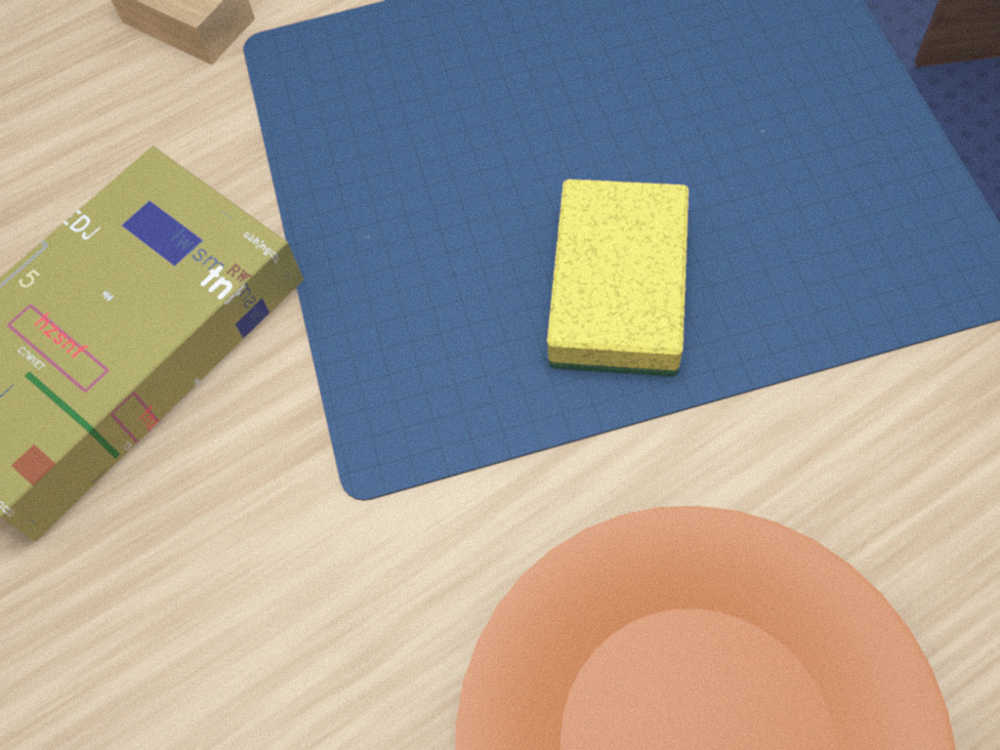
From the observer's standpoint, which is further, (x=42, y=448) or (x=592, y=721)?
(x=42, y=448)

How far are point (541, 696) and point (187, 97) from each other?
1.295 ft

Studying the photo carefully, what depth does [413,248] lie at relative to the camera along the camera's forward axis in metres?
0.552

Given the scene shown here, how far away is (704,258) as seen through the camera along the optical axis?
53.8 centimetres

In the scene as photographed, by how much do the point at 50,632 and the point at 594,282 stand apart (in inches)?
11.62

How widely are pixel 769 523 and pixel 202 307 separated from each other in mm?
278

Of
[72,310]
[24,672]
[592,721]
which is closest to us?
[592,721]

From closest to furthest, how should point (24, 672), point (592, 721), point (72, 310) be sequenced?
point (592, 721) < point (24, 672) < point (72, 310)

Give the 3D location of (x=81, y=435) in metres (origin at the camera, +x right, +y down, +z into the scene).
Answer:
(-0.188, 0.027, 0.474)

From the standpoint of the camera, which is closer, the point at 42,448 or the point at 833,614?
the point at 833,614

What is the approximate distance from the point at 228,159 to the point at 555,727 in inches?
13.87

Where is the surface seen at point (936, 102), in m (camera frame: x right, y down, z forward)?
(0.715, -0.447, 1.733)

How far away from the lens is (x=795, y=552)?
17.82 inches

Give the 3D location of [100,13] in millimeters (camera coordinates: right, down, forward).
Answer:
(-245, -221, 647)

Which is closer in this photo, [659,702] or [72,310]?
[659,702]

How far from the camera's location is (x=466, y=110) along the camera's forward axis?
1.940ft

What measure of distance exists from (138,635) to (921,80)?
166.0 cm

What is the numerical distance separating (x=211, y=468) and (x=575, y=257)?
202mm

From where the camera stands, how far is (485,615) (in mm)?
465

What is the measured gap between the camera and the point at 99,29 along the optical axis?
641mm

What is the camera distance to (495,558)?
0.476m

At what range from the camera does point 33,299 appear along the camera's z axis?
50.9 centimetres

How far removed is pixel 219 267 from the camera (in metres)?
0.511
